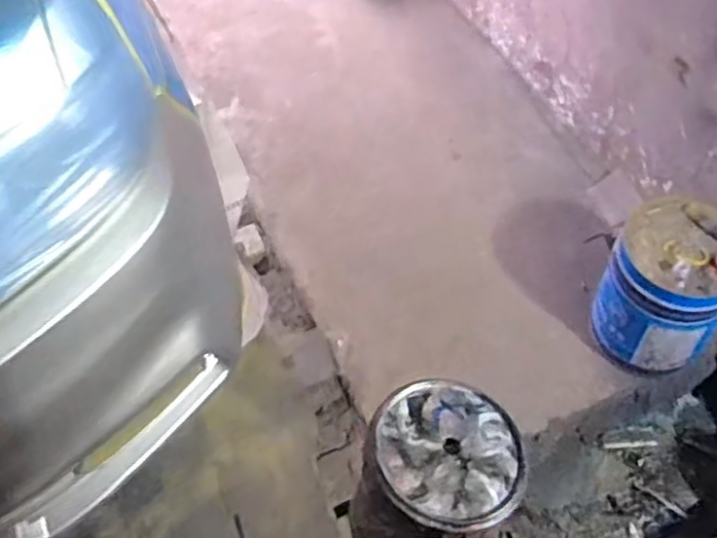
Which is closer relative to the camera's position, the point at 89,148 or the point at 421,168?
the point at 89,148

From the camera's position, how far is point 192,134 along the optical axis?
3.583 feet

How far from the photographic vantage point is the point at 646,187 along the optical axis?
194.6 cm

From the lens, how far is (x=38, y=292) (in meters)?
0.904

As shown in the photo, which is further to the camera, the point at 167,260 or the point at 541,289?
the point at 541,289

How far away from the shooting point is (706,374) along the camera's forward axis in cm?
185.6

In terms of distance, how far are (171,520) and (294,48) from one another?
164.3cm

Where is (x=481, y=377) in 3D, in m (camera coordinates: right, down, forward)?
(0.311, 0.276, 1.767)

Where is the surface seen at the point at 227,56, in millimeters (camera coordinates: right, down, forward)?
(-447, -727, 2495)

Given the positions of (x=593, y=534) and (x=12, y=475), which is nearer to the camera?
(x=12, y=475)

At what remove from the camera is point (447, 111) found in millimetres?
2320

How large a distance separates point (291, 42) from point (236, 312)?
1565 millimetres

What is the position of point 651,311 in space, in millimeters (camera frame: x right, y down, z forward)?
(632, 92, 1492)

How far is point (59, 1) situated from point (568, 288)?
146.0 centimetres

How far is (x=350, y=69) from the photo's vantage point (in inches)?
96.92

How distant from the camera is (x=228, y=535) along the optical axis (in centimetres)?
150.3

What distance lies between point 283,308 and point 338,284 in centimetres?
15.8

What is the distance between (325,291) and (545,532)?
2.721 ft

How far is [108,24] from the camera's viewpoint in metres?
0.862

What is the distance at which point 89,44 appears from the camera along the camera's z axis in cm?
84.0

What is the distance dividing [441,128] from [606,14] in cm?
59.9

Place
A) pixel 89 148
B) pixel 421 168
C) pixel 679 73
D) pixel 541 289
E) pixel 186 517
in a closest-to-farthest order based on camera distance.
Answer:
1. pixel 89 148
2. pixel 186 517
3. pixel 679 73
4. pixel 541 289
5. pixel 421 168

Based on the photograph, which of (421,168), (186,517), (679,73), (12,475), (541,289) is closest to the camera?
(12,475)
